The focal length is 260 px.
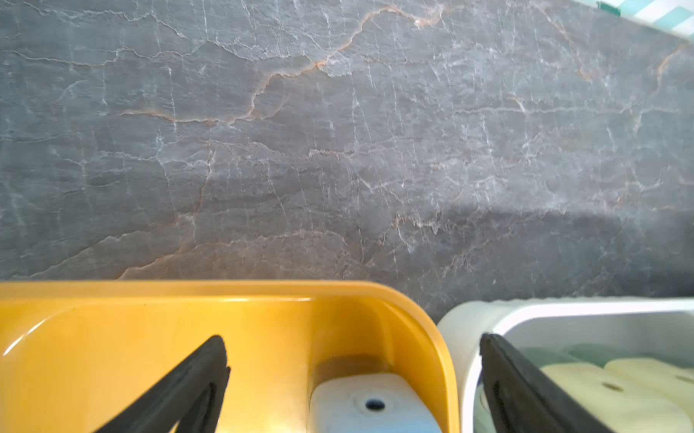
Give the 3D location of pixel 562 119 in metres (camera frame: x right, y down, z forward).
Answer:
(0.201, -0.085, 0.234)

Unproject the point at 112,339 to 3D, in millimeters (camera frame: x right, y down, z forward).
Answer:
(-133, 65, 150)

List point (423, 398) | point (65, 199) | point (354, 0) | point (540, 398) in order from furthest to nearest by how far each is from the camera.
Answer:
point (354, 0), point (65, 199), point (423, 398), point (540, 398)

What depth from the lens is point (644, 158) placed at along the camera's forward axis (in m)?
0.25

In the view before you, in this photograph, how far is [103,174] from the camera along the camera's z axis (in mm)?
161

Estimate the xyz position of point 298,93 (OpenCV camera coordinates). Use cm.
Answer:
(-3.6, -8.7, 19.0)

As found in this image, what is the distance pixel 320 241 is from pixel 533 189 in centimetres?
18.8

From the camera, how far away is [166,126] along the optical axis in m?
0.17

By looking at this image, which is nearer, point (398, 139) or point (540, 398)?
point (540, 398)

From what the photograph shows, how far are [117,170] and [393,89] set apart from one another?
0.20 m

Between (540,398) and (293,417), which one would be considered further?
(293,417)

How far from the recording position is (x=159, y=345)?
15.4 centimetres

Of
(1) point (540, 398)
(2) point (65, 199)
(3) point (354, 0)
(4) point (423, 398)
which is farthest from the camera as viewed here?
(3) point (354, 0)

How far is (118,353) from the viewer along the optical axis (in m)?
0.15

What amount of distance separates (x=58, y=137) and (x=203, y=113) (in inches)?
3.30

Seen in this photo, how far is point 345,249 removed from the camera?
0.18 meters

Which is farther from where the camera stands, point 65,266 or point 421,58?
point 421,58

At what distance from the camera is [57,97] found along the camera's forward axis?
0.527 feet

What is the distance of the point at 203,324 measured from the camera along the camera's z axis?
0.16 m

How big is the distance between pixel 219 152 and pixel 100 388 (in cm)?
14.3

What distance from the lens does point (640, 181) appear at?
0.24m

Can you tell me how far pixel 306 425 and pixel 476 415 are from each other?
0.334 feet

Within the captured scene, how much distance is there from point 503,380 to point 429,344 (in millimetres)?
48
